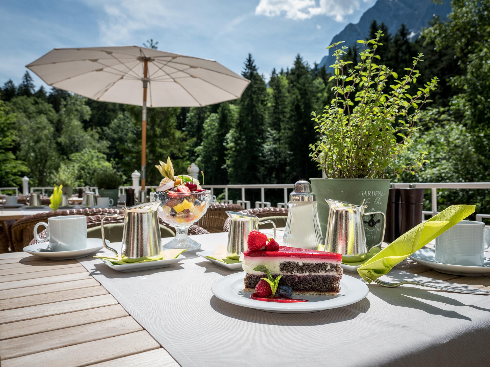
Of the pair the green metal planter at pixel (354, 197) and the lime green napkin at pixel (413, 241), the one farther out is the green metal planter.
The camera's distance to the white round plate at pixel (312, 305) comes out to 50.3 cm.
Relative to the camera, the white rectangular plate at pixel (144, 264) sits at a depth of 72.8 cm.
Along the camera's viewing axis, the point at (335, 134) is 85.0 cm out.
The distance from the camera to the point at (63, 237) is 85.5 cm.
